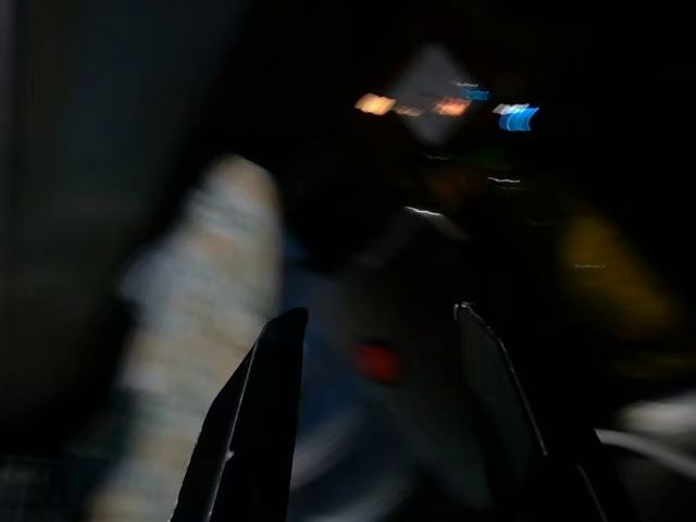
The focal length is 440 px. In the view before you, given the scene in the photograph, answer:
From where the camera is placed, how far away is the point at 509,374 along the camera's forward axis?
80 mm

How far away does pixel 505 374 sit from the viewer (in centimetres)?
8.0

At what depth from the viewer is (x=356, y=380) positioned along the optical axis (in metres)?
0.385

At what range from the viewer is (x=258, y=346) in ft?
0.296

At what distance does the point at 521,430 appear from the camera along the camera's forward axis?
2.82 inches

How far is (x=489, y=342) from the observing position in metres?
0.088
